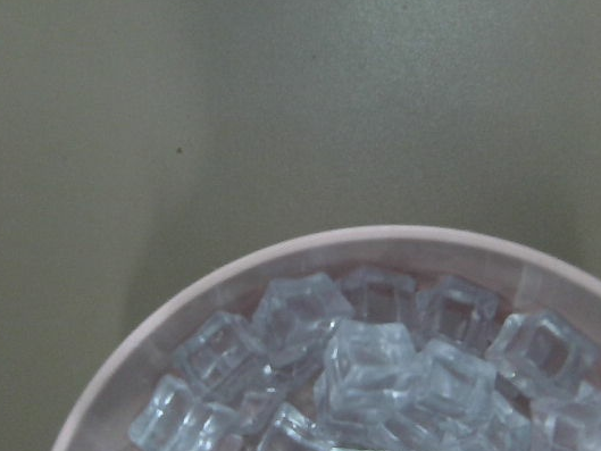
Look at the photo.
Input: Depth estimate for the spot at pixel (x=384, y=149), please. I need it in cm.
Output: Roughly 23.5 cm.
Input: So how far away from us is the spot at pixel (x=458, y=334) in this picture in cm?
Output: The spot at pixel (x=458, y=334) sits about 17.5 cm away.
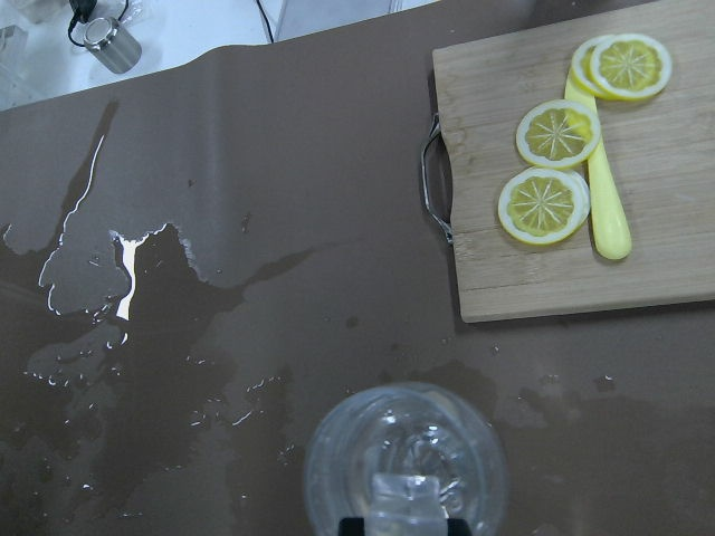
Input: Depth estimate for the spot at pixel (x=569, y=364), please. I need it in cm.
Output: Roughly 35.1 cm.
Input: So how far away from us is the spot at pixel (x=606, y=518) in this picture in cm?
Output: The spot at pixel (x=606, y=518) sits about 31.7 cm away.
